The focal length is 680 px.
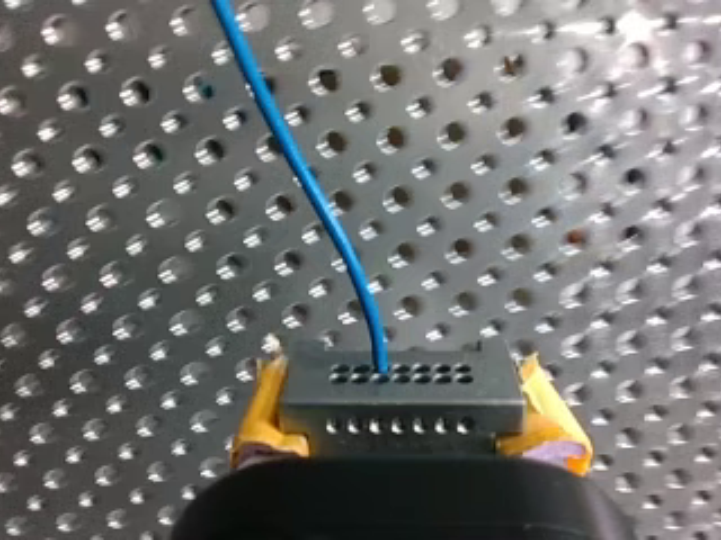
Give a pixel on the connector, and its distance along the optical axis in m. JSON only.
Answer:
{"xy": [402, 390], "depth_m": 0.116}

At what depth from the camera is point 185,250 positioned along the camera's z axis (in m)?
0.238

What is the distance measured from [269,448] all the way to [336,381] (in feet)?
0.055

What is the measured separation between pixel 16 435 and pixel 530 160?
213mm

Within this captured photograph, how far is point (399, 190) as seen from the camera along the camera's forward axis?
0.234 m

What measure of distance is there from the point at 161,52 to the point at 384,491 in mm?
183

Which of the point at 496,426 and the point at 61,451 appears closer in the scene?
the point at 496,426

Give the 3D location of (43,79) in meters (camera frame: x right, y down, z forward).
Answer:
(-0.100, -0.060, 0.222)

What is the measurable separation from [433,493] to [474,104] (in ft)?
0.560

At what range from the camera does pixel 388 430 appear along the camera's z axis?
11.4 cm

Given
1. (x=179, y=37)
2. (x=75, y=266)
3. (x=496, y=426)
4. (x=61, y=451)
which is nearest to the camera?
(x=496, y=426)

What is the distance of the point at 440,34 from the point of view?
0.217 m

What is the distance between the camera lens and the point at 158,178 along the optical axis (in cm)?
23.1

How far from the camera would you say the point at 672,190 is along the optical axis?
0.231 m

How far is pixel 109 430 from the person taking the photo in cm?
25.9

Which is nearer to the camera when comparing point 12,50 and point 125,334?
point 12,50

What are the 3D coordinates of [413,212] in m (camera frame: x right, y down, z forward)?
(0.018, -0.020, 0.233)

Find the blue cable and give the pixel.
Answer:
(298, 169)

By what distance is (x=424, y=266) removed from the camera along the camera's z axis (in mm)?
239
